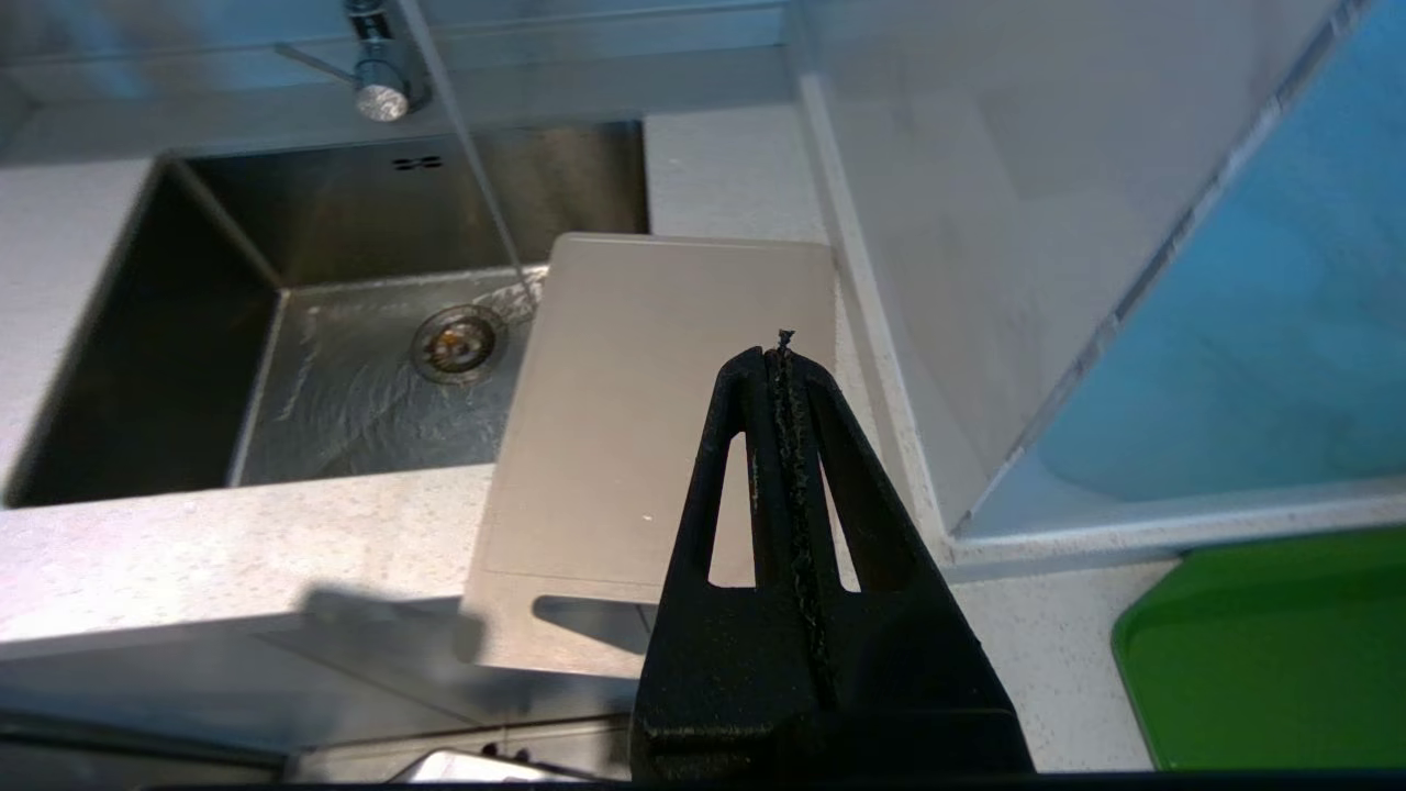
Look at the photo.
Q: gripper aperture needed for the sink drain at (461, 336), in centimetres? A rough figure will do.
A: 12 centimetres.
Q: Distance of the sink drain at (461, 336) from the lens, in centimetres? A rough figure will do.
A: 87 centimetres.
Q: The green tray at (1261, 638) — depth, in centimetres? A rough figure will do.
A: 45 centimetres.
